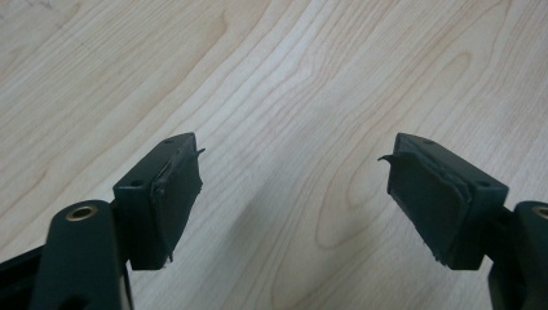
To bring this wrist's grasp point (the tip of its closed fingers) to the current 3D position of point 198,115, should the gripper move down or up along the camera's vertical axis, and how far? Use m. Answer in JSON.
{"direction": "up", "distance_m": 0.023}

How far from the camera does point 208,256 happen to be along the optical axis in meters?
0.12

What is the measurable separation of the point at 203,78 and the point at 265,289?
115 mm

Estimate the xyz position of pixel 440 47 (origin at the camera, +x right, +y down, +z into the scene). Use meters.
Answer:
(0.091, -0.060, 0.153)

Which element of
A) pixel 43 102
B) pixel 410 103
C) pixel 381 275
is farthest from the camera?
pixel 43 102

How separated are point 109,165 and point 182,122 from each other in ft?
0.14

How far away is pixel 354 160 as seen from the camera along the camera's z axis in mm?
133

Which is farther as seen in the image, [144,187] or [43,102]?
[43,102]

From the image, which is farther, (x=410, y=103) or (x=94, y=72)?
(x=94, y=72)

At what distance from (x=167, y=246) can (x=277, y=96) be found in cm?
9.8

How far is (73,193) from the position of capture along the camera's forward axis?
0.14 metres

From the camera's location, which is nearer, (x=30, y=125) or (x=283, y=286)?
(x=283, y=286)

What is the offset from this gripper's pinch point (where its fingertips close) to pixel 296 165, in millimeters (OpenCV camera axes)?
(1, 3, 23)

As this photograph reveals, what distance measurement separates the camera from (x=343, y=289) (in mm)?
114

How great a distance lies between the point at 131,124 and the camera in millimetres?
153

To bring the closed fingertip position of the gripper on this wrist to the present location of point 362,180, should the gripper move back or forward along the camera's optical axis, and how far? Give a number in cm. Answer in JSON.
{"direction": "forward", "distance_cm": 1.8}

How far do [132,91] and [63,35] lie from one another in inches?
3.05

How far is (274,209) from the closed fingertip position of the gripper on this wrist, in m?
0.03

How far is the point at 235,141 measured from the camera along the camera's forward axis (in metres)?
0.14

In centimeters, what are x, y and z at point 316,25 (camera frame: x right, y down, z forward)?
(2.5, -7.8, 16.8)

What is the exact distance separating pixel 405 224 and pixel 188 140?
9.7 centimetres

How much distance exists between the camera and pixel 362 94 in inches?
5.75

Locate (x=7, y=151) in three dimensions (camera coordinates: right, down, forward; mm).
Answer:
(-147, -2, 153)

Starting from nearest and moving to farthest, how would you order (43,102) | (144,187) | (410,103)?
1. (144,187)
2. (410,103)
3. (43,102)

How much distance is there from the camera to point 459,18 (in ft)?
0.53

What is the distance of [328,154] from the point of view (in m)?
0.14
